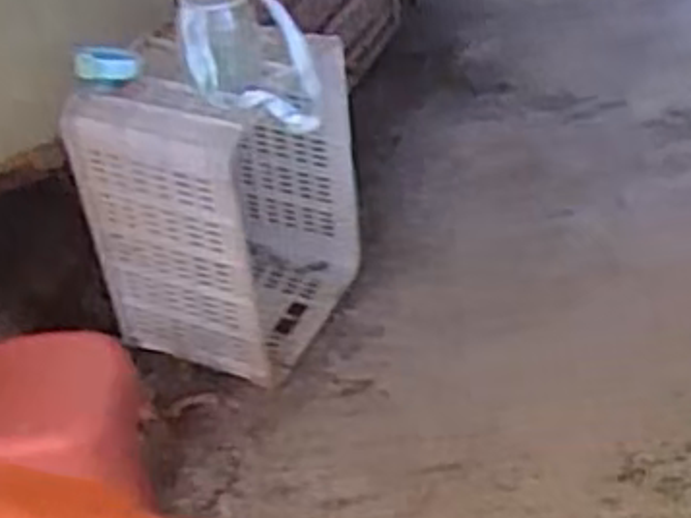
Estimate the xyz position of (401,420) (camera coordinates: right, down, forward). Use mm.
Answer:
(88, 252, 1716)

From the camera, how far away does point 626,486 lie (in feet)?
5.411

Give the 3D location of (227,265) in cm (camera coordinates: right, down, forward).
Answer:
(-16.5, 1.0, 157.2)

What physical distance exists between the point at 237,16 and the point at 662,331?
37.92 inches

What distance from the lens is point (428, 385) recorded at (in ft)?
5.827

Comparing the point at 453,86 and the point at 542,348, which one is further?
the point at 453,86

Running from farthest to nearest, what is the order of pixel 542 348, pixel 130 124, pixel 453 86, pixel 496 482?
pixel 453 86 > pixel 542 348 > pixel 496 482 > pixel 130 124

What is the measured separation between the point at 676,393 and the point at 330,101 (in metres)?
0.738

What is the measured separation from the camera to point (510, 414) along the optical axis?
1.723 m

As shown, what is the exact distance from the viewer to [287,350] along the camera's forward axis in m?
1.830

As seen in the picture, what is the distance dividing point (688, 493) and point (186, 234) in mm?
841

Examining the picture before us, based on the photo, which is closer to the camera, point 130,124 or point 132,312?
point 130,124

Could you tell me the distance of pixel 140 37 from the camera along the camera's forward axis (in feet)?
5.162

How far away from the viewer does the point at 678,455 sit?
1.690 m

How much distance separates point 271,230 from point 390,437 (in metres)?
0.446

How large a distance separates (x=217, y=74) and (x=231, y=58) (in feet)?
0.093

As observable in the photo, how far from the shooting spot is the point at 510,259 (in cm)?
211.6

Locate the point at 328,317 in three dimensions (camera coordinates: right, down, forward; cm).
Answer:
(-2.9, 10.1, 188.4)

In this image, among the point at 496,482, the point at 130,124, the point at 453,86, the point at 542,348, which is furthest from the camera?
the point at 453,86

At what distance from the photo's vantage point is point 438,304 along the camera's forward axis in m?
1.902

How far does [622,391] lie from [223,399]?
642 millimetres

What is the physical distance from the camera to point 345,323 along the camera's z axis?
187.7 centimetres

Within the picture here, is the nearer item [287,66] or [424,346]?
[287,66]
